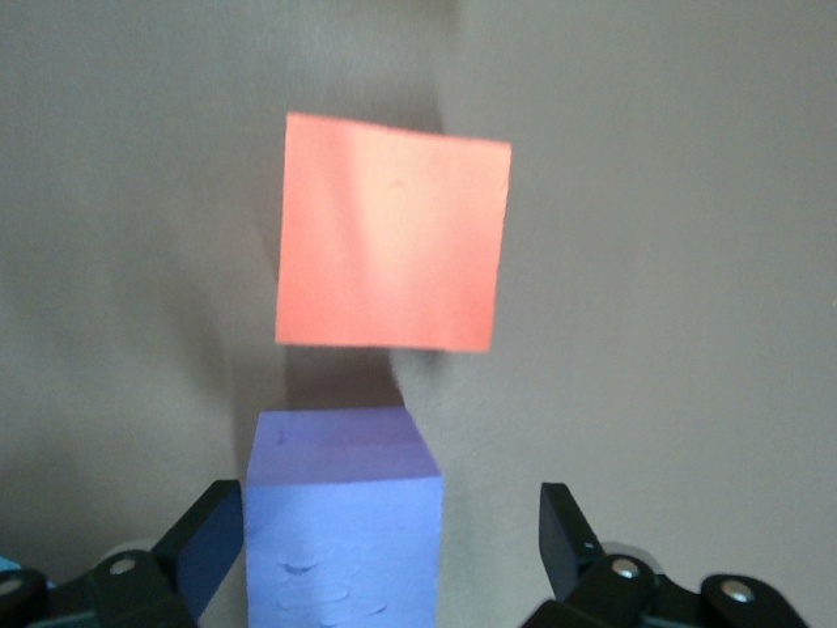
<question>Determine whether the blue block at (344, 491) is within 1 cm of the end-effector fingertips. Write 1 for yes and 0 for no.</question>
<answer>0</answer>
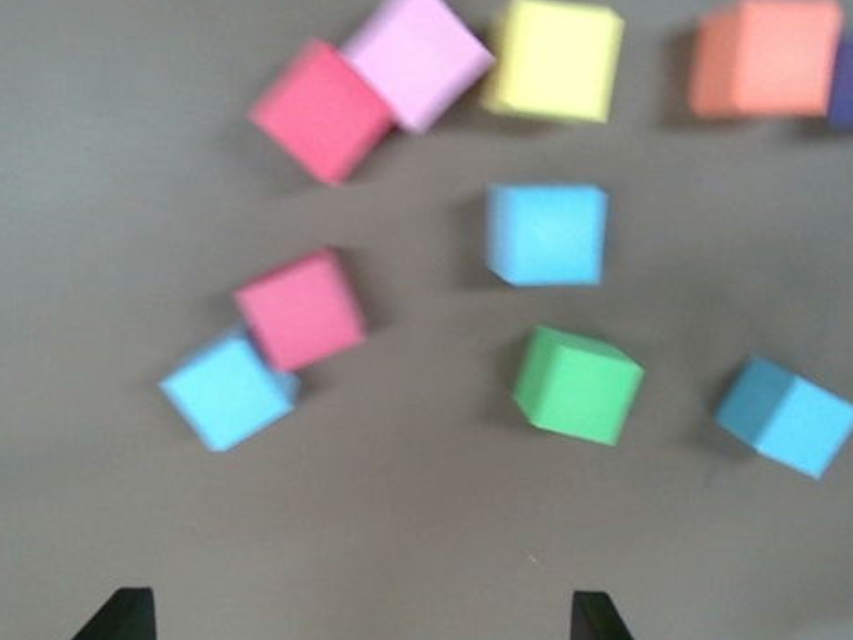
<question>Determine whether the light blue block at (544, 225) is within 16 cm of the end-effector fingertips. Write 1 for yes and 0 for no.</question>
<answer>0</answer>
